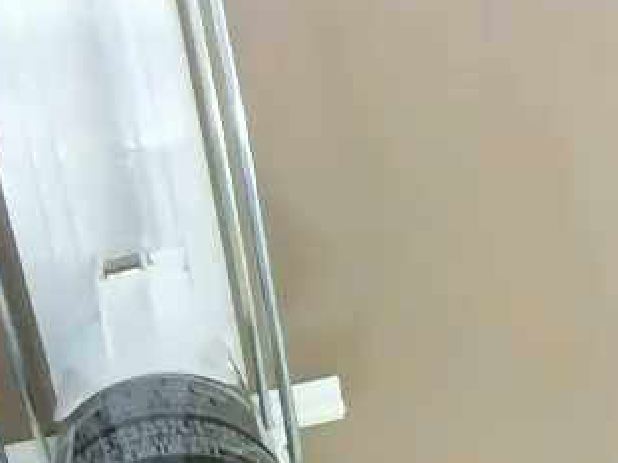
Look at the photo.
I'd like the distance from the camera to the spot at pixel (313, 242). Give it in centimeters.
The spot at pixel (313, 242) appears at a camera distance of 24.7 cm.
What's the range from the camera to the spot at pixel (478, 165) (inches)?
The distance from the camera to the spot at pixel (478, 165) is 10.1 in.
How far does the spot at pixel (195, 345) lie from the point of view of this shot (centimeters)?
In this image, the depth of the spot at pixel (195, 345) is roughly 20.6 cm.
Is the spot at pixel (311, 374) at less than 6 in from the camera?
no
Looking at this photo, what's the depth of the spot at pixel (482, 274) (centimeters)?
Measured from the camera, the spot at pixel (482, 274) is 26.5 cm away.
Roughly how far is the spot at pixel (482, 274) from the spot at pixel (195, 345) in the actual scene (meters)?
The distance separating the spot at pixel (482, 274) and the spot at pixel (195, 345) is roughly 0.116 m.
